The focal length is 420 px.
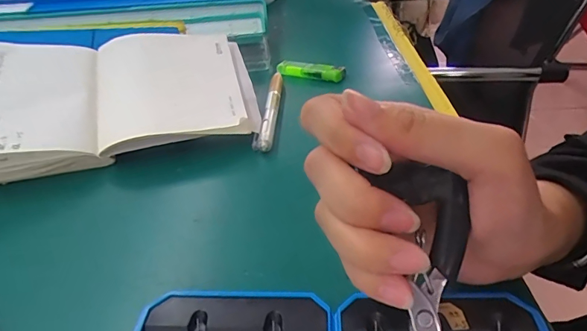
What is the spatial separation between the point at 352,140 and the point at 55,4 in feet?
1.85

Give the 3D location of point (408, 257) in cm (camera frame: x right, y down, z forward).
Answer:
(4.2, 3.4, 15.3)

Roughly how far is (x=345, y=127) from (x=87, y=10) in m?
0.53

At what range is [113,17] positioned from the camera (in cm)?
54.2

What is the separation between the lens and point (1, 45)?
1.168 feet

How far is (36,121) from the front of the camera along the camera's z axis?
0.31 meters

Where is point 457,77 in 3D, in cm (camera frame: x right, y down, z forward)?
(28.3, -15.1, 72.1)

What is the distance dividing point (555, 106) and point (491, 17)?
1.38m

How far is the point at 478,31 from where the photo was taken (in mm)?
976

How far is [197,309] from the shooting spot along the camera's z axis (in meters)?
0.20

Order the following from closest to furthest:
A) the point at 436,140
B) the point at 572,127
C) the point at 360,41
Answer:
the point at 436,140, the point at 360,41, the point at 572,127

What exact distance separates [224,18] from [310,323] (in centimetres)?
43.0

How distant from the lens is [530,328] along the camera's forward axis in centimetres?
17.9

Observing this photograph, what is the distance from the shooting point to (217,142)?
0.33 meters

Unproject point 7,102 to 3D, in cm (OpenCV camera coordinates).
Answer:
(-21.3, -4.7, 31.2)

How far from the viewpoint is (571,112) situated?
6.736 ft

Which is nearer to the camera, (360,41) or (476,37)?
(360,41)

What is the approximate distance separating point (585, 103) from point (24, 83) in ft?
7.80

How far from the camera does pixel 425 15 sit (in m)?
1.61

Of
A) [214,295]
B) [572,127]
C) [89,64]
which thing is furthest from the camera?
[572,127]

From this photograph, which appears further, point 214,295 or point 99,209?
point 99,209

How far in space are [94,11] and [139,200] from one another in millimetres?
352

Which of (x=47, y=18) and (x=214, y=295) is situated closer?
(x=214, y=295)
